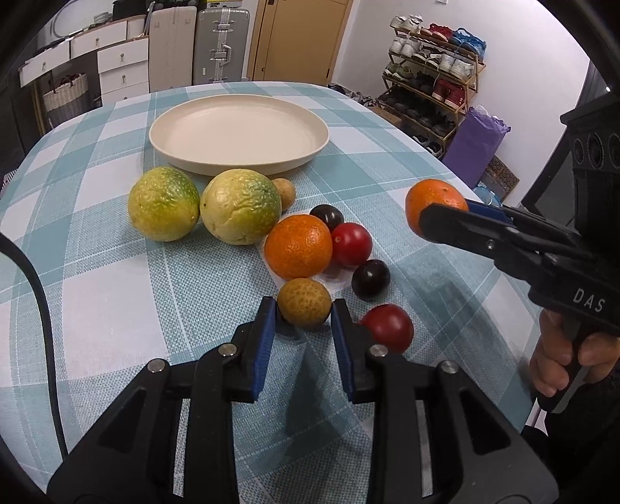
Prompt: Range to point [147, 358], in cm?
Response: That's 11.3 cm.

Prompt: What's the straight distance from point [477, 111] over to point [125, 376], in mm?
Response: About 1981 mm apart.

